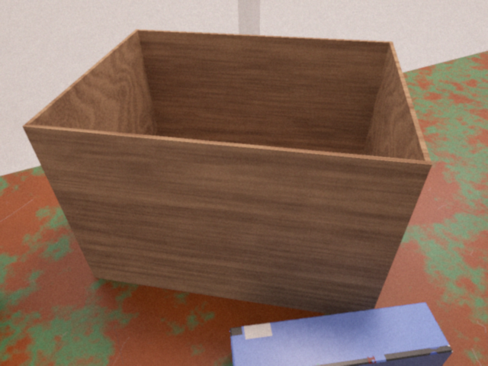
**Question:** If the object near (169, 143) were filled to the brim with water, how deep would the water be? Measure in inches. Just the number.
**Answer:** 5.3

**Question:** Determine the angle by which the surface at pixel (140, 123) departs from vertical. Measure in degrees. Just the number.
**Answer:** 0

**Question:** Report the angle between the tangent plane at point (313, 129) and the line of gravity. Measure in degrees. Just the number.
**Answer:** 0

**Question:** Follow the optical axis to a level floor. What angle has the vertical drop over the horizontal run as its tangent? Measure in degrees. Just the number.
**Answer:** 41

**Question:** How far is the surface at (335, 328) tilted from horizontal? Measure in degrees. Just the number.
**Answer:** 0

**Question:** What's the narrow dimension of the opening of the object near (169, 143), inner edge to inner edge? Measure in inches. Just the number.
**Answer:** 5.8

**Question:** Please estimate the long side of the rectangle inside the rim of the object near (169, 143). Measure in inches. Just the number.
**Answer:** 8.0

